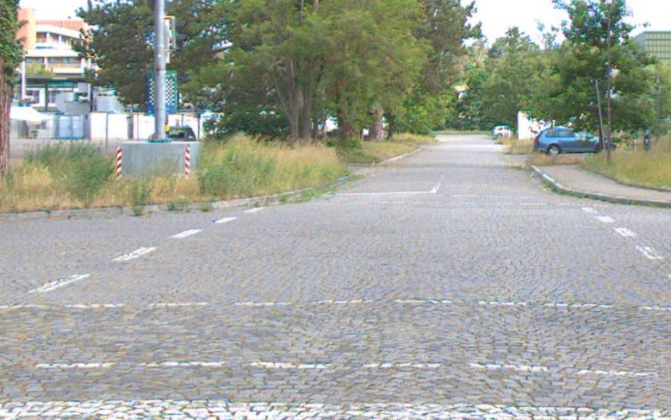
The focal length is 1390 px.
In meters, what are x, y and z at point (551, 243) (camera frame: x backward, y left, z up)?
(-17.40, -2.71, -0.42)

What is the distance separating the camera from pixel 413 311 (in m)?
11.5

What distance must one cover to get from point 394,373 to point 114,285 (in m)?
5.68

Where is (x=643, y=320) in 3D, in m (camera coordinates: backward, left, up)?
(-11.15, -2.49, -0.86)

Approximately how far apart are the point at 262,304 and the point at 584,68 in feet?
141

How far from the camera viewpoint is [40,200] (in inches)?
994

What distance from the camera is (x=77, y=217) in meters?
24.1

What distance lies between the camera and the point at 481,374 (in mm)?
8679

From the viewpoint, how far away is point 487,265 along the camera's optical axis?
48.4ft

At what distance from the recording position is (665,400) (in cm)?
794

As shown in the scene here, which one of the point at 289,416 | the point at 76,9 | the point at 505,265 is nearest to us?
the point at 289,416

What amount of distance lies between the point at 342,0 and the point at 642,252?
137ft

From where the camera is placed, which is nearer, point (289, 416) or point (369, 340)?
point (289, 416)

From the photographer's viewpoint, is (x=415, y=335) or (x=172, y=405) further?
(x=415, y=335)

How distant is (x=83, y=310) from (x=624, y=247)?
731 cm

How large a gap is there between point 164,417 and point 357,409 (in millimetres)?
1033

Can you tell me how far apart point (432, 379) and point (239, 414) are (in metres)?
1.39

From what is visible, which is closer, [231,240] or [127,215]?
[231,240]

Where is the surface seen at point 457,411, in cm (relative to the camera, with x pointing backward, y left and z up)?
(-774, -68, -106)

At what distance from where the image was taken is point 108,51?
66.3m

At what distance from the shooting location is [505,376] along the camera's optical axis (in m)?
8.67

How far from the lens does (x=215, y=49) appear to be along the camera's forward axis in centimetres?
6452

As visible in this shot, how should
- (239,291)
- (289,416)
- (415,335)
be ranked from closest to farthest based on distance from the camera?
(289,416) < (415,335) < (239,291)
